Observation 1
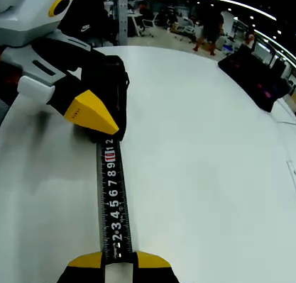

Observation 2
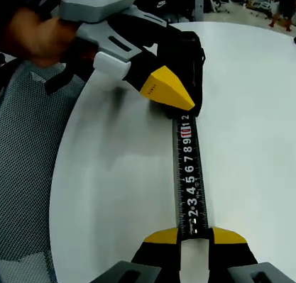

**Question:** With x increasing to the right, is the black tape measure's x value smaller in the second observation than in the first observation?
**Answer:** no

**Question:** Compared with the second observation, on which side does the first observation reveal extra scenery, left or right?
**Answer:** right

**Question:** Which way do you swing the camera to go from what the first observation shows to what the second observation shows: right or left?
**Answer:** left

